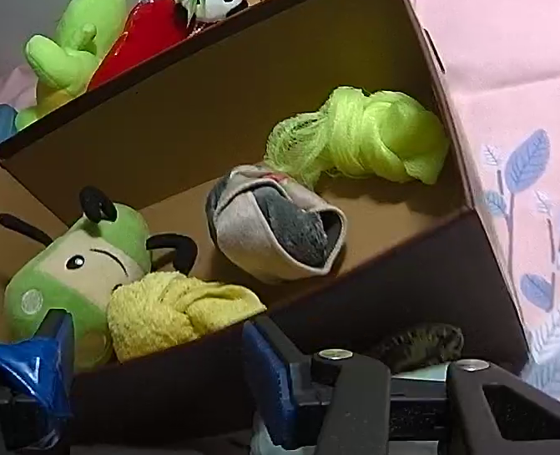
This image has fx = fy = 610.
What depth does the camera see the yellow cloth @ (181,307) at (centimetres)?
Answer:
34.6 cm
Am I right that the spot at (234,89) is closer to the camera than the grey rolled sock @ (277,224), or not? Answer yes or no.
Answer:
No
How far off is the spot at (549,321) from whoever took this picture (centimetres)?
Answer:
27.9 cm
Determine whether the spot at (192,424) or the spot at (493,332) is closer to the camera.
Answer:
The spot at (493,332)
closer to camera: the lime-green knotted cloth @ (365,136) or the spot at (344,275)?
Answer:
The spot at (344,275)
how far away is the green plush bug @ (81,265) from the yellow cloth @ (181,307)
Report lengths in centimetres.
Answer:
7.2 cm
I wonder if the spot at (420,6) is further away from the camera than the green plush bug @ (81,265). Answer yes or no.
Answer:
Yes
